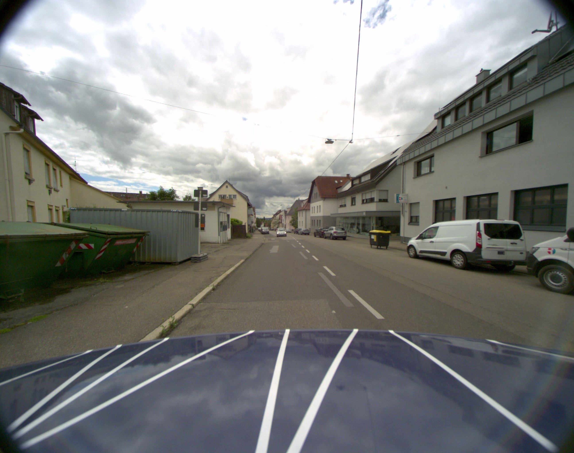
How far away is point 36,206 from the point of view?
1189 centimetres

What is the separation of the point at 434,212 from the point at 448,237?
7499mm

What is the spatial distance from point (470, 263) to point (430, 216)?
8.73 meters

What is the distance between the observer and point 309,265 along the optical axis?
8.79 meters

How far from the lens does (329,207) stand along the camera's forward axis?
43.0 m

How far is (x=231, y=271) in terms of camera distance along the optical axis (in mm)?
7532

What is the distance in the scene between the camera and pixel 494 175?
9.98 m

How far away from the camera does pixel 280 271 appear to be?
769cm

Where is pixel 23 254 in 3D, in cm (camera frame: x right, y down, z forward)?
(-506, 50, 385)

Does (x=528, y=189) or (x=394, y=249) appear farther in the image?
(x=394, y=249)

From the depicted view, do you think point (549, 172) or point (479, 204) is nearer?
point (549, 172)

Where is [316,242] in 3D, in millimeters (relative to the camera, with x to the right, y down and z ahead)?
(2951, 1473, 21020)

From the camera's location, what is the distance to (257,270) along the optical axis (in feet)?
26.6

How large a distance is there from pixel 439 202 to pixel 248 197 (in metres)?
55.9

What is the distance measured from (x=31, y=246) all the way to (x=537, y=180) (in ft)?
52.4

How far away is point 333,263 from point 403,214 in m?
11.9

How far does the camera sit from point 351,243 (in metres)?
20.7

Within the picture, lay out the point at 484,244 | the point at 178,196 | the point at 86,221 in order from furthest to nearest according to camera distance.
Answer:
the point at 178,196, the point at 86,221, the point at 484,244

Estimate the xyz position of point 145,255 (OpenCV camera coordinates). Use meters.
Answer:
(-5.47, 1.02, 7.74)

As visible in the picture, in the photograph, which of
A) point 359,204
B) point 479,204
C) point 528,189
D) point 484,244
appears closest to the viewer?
point 484,244

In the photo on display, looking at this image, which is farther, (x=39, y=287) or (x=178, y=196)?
(x=178, y=196)

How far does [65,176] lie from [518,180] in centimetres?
3109

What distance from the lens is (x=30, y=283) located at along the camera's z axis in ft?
14.1
